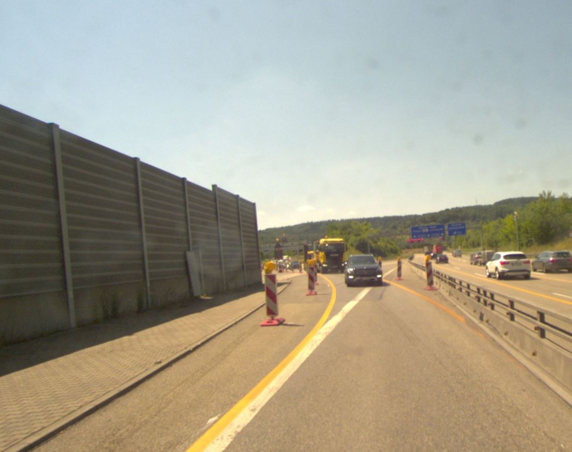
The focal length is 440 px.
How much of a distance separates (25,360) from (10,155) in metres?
4.94

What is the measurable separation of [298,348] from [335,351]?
914 mm

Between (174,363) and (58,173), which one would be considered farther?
(58,173)

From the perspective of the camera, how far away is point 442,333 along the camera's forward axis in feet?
28.2

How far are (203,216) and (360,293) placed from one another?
866cm

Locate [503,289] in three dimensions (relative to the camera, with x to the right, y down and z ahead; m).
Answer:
(9.70, 2.80, 17.68)

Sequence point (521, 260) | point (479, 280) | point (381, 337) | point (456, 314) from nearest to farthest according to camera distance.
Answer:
point (381, 337) < point (456, 314) < point (521, 260) < point (479, 280)

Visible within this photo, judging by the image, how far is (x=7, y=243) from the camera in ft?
37.3

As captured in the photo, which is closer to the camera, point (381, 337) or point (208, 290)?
point (381, 337)

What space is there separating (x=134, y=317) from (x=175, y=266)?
163 inches

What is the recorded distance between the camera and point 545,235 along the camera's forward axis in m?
66.1

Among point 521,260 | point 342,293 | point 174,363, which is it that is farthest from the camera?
point 521,260

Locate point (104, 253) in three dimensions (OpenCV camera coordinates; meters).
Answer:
(-5.18, 0.90, 14.73)

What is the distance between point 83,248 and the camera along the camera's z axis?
13857 mm

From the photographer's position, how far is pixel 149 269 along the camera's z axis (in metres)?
17.2

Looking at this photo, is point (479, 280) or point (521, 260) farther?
point (479, 280)

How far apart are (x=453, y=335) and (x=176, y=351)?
5.47m

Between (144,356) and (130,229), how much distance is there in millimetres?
8257

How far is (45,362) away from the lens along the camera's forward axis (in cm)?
909

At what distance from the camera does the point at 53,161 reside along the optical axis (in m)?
13.0

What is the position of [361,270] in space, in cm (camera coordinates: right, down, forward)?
(413, 238, 2249)

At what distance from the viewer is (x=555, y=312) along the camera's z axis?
10.3m

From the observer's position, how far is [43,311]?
39.3 feet
